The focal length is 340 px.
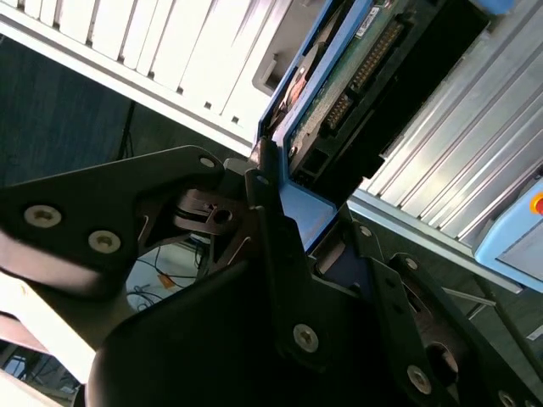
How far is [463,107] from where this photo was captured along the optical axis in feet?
1.404

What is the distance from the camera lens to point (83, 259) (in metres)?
0.066

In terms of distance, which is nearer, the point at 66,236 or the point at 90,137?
the point at 66,236

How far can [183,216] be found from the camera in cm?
10.9

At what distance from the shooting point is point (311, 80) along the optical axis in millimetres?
157

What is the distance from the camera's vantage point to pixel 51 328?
68mm

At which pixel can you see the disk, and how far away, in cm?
[339,94], 12.3 cm

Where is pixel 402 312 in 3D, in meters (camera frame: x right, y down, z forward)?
(0.036, 0.030, 0.090)

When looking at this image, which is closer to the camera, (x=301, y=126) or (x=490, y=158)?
(x=301, y=126)

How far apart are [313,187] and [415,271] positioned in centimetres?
5.0

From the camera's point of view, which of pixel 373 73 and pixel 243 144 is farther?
pixel 243 144

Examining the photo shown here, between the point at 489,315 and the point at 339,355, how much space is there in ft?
6.503

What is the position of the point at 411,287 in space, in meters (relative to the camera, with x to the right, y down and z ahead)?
(0.049, 0.030, 0.117)

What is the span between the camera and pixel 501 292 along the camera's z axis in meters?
1.665

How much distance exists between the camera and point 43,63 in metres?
1.196

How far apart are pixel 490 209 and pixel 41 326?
1.908 feet

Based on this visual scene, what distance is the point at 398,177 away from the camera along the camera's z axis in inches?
19.08

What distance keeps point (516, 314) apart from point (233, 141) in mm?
2009
